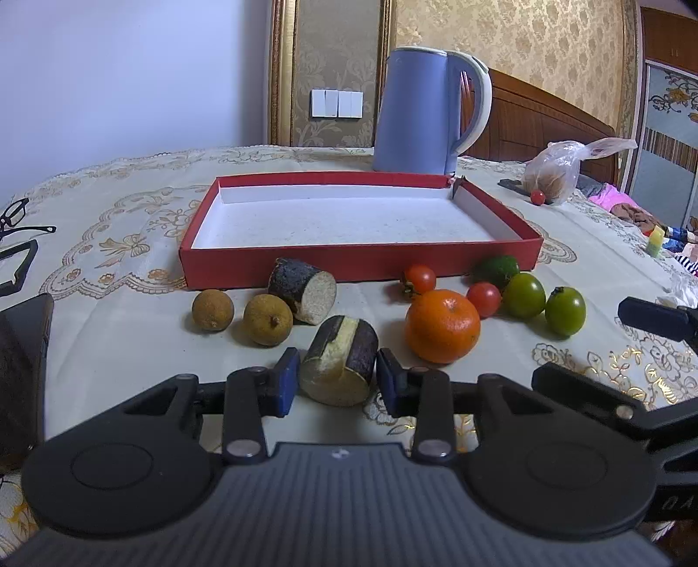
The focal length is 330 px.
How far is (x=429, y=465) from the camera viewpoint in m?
0.057

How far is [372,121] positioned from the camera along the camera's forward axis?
0.998 metres

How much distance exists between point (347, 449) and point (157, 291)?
0.694 ft

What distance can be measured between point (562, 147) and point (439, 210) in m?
0.314

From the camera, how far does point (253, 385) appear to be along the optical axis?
0.089m

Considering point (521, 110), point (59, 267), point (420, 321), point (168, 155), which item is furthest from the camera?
point (521, 110)

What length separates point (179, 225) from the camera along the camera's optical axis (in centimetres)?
31.8

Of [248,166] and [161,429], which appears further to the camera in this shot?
[248,166]

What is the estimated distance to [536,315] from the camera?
0.218 m

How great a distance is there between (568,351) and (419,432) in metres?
0.187

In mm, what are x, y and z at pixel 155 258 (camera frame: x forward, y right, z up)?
(257, -164, 16)

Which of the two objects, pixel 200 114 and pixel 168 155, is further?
pixel 200 114

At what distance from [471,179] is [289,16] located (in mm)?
706

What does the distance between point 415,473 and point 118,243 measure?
0.339 meters

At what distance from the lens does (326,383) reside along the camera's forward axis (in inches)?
5.24

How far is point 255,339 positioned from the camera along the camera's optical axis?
17.8 centimetres

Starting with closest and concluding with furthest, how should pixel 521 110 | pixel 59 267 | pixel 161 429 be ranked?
pixel 161 429
pixel 59 267
pixel 521 110

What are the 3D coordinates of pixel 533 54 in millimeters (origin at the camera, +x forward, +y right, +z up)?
(1109, 960, 1096)

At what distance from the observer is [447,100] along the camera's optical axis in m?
0.443

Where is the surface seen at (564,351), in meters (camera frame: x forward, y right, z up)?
(0.184, 0.158, -0.053)

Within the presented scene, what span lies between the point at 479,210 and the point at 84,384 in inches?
16.60

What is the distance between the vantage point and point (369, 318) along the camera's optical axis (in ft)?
0.693
